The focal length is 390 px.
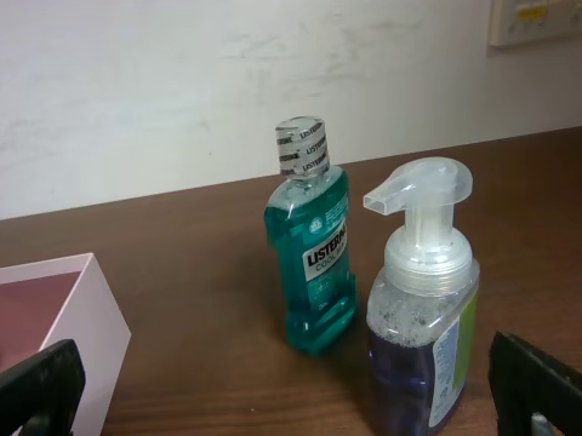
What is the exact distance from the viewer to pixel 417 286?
19.1 cm

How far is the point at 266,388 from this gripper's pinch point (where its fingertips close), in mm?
214

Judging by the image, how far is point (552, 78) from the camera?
59.8cm

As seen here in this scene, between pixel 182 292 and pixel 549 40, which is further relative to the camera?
pixel 549 40

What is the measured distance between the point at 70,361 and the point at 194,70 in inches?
20.81

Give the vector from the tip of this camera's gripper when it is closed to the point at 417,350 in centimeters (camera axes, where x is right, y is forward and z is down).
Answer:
(6.7, 10.0, 3.0)

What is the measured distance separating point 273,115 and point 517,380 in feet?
1.784

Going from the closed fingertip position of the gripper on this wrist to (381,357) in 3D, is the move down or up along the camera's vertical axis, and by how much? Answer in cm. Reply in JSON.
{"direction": "down", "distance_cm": 3.9}

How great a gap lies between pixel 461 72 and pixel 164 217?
47.8 cm

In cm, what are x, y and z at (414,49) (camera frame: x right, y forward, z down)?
(17.2, 55.9, -23.8)

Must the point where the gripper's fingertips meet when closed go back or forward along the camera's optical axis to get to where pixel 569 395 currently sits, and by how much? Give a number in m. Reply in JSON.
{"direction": "back", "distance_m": 0.028}

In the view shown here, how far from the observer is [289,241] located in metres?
0.257

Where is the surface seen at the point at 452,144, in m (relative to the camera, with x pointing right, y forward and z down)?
(0.256, 0.636, -0.116)

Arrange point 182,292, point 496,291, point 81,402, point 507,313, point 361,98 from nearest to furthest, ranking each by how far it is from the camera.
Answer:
point 81,402
point 507,313
point 496,291
point 182,292
point 361,98

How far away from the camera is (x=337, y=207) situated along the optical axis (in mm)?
269

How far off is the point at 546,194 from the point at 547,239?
4.02 inches

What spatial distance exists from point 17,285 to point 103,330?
0.082 metres

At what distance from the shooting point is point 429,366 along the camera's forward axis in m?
0.202

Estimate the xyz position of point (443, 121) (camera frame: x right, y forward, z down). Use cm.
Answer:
(23.3, 61.5, -14.8)

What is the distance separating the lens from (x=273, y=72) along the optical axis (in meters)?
0.554

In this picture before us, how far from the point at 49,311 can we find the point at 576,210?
53.4cm

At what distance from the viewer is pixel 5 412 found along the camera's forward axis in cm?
6.2

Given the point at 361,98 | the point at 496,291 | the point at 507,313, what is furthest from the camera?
the point at 361,98

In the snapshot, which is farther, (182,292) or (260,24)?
(260,24)

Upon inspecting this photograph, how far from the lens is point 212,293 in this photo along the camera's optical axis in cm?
39.2

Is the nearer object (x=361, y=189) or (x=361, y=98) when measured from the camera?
(x=361, y=189)

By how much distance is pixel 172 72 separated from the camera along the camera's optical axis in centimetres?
54.1
